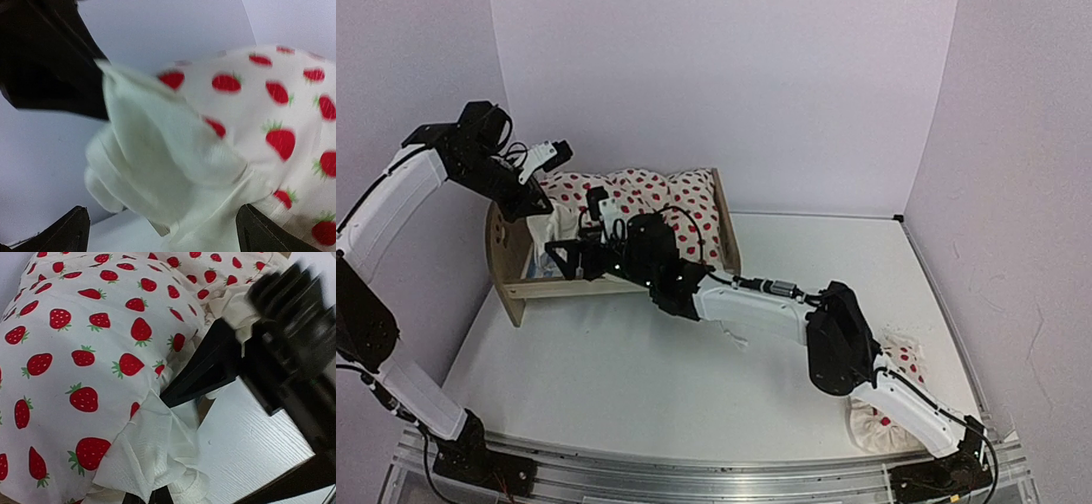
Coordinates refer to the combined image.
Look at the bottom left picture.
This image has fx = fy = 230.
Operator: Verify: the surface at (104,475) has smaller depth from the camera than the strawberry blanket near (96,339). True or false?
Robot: true
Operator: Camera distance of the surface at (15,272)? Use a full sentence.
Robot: The surface at (15,272) lies at roughly 34.5 centimetres from the camera.
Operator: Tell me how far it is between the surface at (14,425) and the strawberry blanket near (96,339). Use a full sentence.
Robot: The vector from the surface at (14,425) to the strawberry blanket near (96,339) has a length of 7.5 centimetres.
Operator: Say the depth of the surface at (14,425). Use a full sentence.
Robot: Relative to the camera, the surface at (14,425) sits at a depth of 10.8 centimetres.
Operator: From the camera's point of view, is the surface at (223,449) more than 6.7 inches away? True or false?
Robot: true
